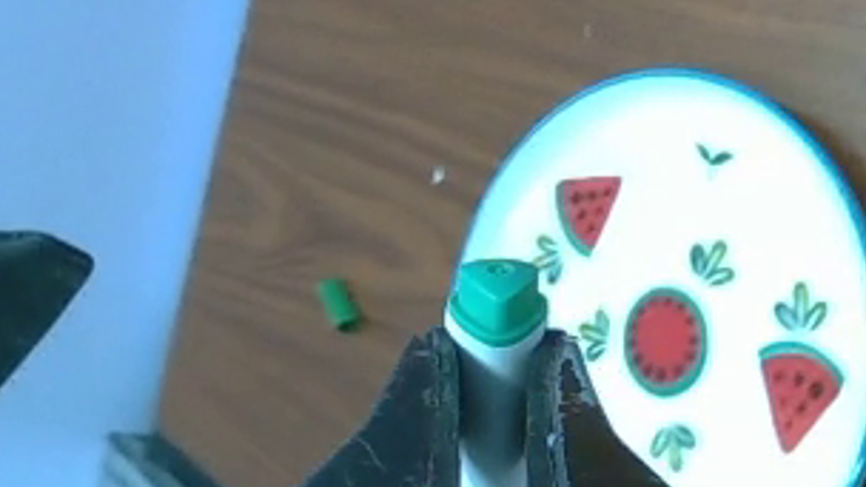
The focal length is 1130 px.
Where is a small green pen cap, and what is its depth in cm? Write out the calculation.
Position in the image: (499, 309)
Opposite edges: (451, 303), (545, 303)
Apparent size = 545 - 451 = 94 px
Real size ≈ 1.2 cm
Depth = focal length · real size / apparent size = 1130 · 1.2 / 94 = 14.4 cm
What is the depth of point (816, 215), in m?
0.378
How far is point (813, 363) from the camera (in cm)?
37.7
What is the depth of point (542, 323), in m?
0.140
